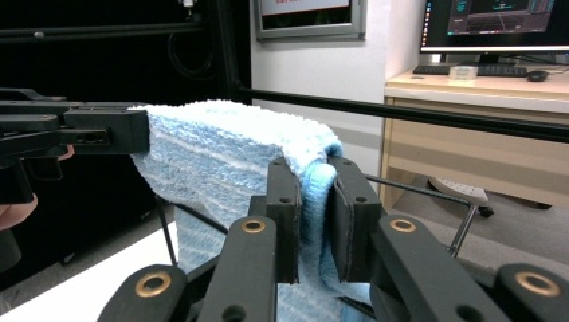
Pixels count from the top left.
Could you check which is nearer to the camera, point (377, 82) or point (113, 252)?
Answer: I'd say point (377, 82).
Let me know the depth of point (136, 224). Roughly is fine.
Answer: The depth is 5 feet.
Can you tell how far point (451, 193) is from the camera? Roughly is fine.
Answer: Depth: 5 feet.
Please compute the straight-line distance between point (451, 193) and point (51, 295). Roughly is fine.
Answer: Straight line: 6 feet.
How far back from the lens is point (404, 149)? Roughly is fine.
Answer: Estimated at 4 feet.
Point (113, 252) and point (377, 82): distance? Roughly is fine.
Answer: Roughly 5 feet in a straight line.
